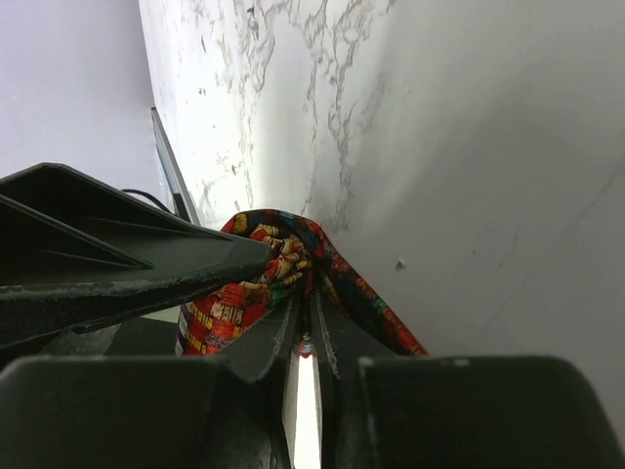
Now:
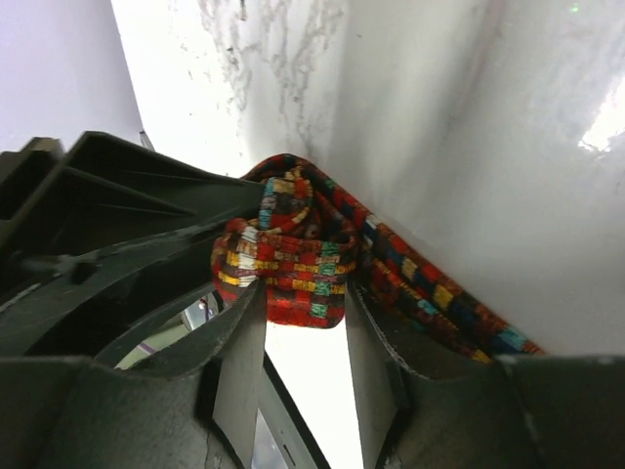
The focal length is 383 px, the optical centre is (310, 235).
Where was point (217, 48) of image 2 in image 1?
[235, 10]
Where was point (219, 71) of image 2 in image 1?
[235, 39]
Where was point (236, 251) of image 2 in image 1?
moved
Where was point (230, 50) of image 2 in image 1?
[251, 11]
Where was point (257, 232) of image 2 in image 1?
moved
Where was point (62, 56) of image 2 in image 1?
[74, 16]
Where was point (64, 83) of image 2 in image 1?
[75, 47]
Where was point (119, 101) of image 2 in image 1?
[132, 72]
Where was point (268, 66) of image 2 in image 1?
[297, 36]
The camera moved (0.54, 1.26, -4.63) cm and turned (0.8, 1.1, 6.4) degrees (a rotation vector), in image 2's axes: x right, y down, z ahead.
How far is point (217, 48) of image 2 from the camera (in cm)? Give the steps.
In image 1: (235, 10)
Lens distortion: small
Corrected for the turn = (235, 10) rotated by (-0.8, -1.1, -6.4) degrees = (204, 26)
Disparity in y = 26 − 48 = -22 px
Pixels from centre = 26 − 235 = -209 px
Depth = (focal length × move down − pixels from centre × move ahead) ÷ disparity = (383 × 1.26 − (-209) × (-4.63)) ÷ (-22) = (482.58 − 967.67) ÷ (-22) = -485.09 ÷ (-22) = 22.0 cm
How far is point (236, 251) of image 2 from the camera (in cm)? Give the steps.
In image 1: it moved, so can't triangulate
Depth by eye ≈ 14.0 cm
